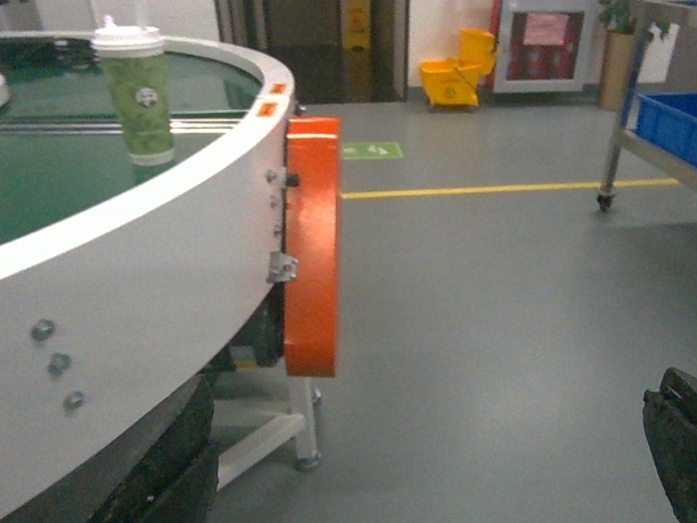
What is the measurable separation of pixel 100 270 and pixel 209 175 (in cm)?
18.5

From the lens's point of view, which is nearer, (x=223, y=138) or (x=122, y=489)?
(x=122, y=489)

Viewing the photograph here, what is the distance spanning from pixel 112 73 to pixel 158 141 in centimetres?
10.5

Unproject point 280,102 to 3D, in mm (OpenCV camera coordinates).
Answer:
(-116, -276, 949)

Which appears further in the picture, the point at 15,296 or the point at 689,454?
the point at 15,296

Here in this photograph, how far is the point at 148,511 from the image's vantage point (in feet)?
0.26

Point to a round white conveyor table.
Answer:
(153, 275)

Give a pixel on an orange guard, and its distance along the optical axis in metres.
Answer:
(312, 250), 0.890 metres

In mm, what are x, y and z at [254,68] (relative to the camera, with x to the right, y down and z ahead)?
(-215, -445, 1257)

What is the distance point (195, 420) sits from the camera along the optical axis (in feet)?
0.31

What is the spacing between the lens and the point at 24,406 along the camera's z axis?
50.5 cm

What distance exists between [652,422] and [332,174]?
0.79 metres

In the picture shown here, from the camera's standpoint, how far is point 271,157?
83.0cm

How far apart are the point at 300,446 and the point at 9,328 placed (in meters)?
0.88

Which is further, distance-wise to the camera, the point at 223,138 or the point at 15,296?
the point at 223,138

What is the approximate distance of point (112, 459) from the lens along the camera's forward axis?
78mm

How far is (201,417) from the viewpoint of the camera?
0.10 meters

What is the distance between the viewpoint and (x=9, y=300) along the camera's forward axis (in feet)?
1.55

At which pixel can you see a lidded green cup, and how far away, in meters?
(136, 89), 0.744 meters

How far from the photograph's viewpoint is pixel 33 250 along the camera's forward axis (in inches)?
19.62
